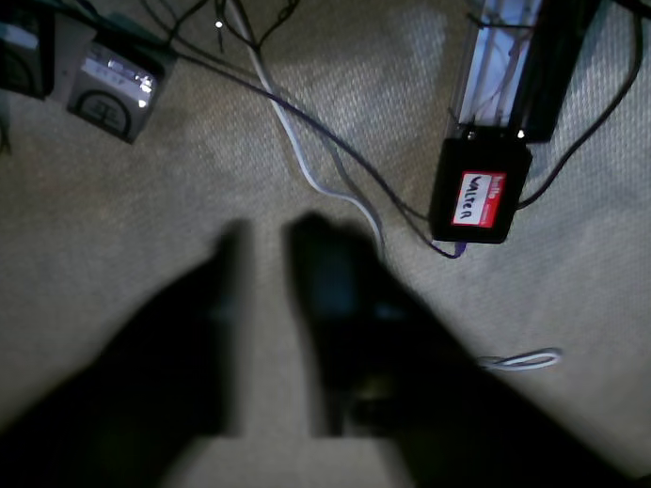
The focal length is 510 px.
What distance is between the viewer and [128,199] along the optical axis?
505 millimetres

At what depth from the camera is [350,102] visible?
448 millimetres

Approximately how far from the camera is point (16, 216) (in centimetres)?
51.7

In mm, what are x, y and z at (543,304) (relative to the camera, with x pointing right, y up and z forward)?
(232, -66, 562)

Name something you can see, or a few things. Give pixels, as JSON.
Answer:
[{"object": "red-and-white label", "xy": [482, 197]}]

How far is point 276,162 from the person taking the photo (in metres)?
0.478

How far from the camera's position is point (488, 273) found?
543 mm

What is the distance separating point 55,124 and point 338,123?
0.260 metres

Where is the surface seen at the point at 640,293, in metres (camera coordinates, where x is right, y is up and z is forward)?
(0.324, -0.053, 0.546)

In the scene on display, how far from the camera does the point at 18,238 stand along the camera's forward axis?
530mm

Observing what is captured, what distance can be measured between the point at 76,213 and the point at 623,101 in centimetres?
51.2

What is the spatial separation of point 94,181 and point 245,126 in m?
0.164

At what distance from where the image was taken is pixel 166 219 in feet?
1.691

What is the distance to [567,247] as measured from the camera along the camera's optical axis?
0.523m

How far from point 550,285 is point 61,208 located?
513mm
